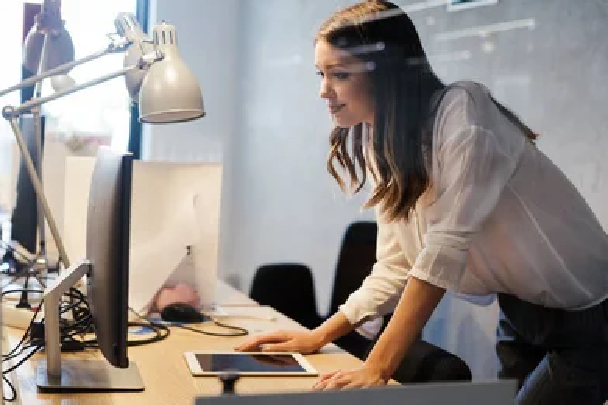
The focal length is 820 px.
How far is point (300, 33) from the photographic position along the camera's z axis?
4.29 meters

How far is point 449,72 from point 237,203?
7.74 feet

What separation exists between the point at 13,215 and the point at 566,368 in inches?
80.1

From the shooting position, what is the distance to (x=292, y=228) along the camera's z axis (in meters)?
4.33

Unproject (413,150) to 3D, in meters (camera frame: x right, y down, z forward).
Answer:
(0.21, -0.10, 1.60)

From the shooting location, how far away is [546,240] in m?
1.62

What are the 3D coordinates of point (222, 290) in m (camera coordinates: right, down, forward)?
(-0.27, 0.29, 2.68)

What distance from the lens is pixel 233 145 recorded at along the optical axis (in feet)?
16.8

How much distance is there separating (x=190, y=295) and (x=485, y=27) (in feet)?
4.41

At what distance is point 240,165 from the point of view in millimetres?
5047

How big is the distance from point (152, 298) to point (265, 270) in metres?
0.80

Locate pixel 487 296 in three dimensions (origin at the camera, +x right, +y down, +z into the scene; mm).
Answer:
(428, 220, 1925)

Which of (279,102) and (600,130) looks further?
(279,102)

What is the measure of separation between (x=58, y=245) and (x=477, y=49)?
1.54 m

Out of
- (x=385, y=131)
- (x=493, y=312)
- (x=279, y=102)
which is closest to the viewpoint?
(x=385, y=131)

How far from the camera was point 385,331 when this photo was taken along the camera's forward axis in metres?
1.50

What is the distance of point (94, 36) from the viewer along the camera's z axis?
96.2 inches

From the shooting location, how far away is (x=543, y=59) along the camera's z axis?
2.46m

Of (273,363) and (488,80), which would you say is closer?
(273,363)

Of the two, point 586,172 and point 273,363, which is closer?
point 273,363

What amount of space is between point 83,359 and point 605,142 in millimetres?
1467

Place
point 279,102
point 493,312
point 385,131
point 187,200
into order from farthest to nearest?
1. point 279,102
2. point 493,312
3. point 187,200
4. point 385,131

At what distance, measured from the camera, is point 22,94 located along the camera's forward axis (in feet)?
10.2
